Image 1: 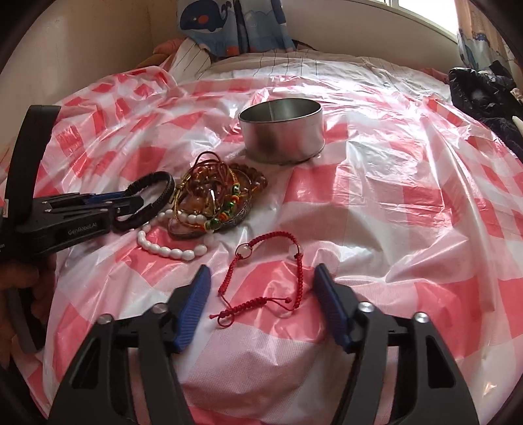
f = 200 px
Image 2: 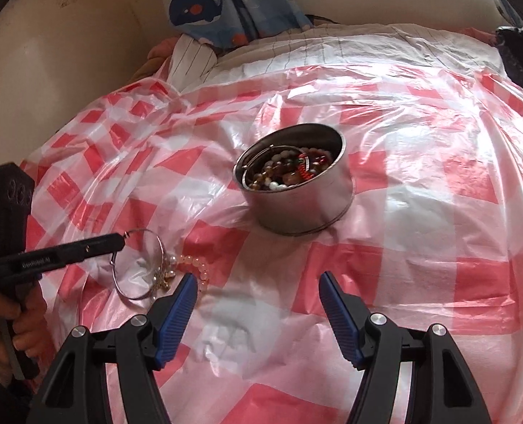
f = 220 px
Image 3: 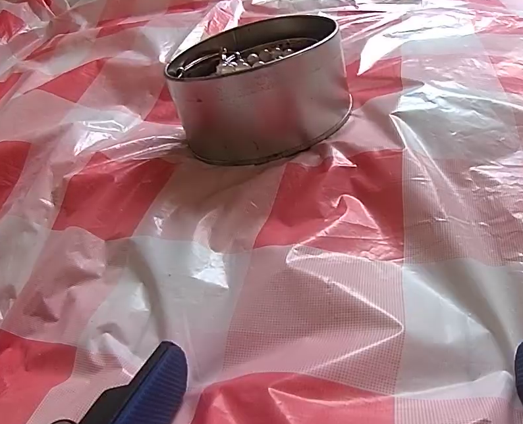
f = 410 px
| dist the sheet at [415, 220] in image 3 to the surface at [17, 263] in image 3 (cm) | 18.2 |
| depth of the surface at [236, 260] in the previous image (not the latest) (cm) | 17.5 |
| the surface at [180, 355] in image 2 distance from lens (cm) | 13.1 |
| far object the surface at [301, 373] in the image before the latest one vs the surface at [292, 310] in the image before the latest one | surface at [292, 310] in the image before the latest one |
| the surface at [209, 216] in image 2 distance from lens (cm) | 21.5 |
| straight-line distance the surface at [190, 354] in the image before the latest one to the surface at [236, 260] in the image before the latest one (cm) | 8.4 |
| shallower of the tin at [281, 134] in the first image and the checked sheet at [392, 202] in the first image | checked sheet |
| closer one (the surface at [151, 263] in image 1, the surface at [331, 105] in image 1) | surface at [151, 263] in image 1 |
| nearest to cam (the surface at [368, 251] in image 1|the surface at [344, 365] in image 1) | surface at [344, 365] in image 1 |
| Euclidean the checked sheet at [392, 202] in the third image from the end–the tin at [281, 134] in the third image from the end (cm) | 12.3 |
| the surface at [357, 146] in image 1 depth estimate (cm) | 19.8 |
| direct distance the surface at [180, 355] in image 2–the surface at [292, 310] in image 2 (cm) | 9.0 |
